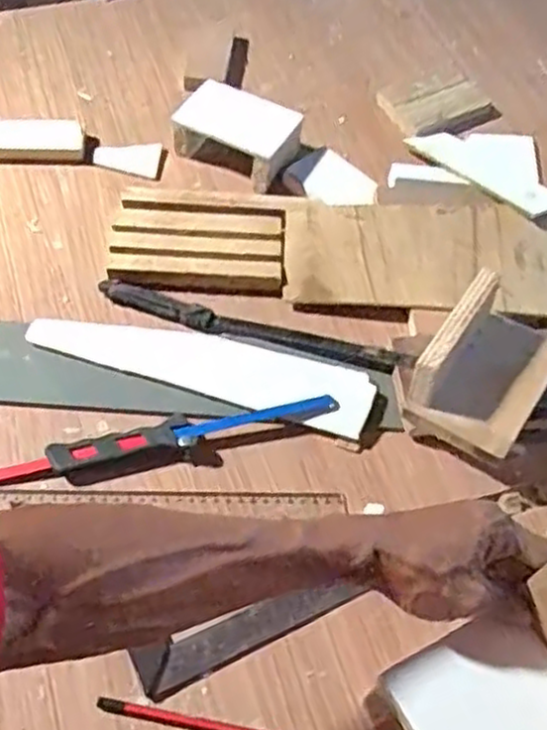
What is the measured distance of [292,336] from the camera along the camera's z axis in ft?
2.249

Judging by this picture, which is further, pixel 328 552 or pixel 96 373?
pixel 96 373

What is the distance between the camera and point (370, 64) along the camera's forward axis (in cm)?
90.5

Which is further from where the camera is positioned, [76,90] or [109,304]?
[76,90]

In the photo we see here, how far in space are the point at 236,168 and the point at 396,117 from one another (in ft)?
0.644

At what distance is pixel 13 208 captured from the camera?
0.763 m

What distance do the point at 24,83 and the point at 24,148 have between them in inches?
5.80

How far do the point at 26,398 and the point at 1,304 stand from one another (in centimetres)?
10.8

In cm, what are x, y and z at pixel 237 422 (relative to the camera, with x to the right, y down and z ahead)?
(-3.2, 4.8, 62.9)

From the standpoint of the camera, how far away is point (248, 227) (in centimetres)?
74.5

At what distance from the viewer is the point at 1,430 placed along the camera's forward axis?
624 millimetres

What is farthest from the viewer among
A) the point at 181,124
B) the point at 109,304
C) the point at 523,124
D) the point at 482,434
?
the point at 523,124

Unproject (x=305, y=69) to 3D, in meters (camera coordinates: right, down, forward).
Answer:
(0.037, -0.355, 0.911)

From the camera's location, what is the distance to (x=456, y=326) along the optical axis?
59.4cm

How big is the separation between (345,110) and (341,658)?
1.991ft

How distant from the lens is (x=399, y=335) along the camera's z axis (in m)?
0.704

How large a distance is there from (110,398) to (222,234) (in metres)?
0.205

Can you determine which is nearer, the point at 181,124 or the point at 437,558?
the point at 437,558

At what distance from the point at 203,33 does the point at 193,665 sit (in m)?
0.757

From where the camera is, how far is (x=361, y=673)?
0.540 metres

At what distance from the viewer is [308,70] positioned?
91.0 centimetres

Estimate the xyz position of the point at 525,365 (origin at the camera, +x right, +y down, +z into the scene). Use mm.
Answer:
(210, 1, 644)

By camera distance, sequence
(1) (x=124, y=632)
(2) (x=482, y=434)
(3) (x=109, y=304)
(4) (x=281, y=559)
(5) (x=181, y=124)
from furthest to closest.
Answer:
(5) (x=181, y=124) → (3) (x=109, y=304) → (2) (x=482, y=434) → (4) (x=281, y=559) → (1) (x=124, y=632)
